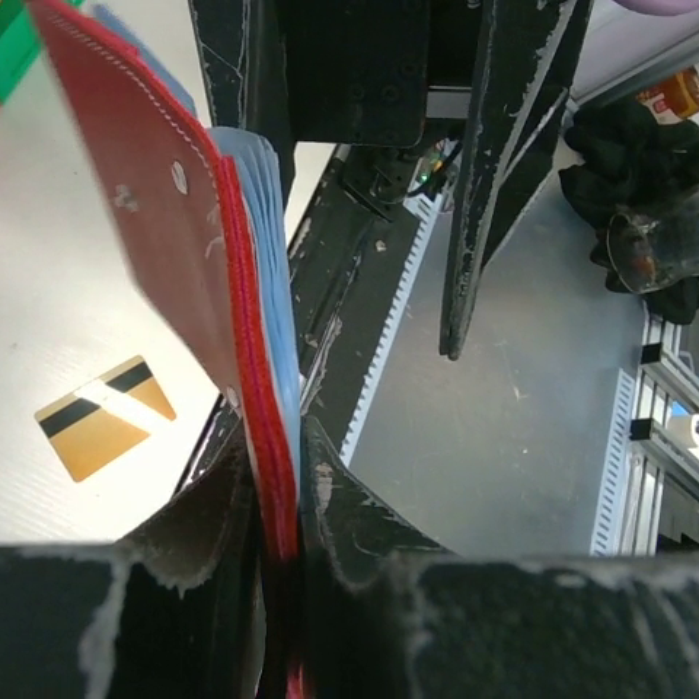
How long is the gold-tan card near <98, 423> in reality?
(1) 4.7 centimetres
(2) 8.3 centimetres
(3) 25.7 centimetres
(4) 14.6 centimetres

(2) 8.3 centimetres

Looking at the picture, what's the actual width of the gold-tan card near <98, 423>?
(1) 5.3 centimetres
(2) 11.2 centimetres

(1) 5.3 centimetres

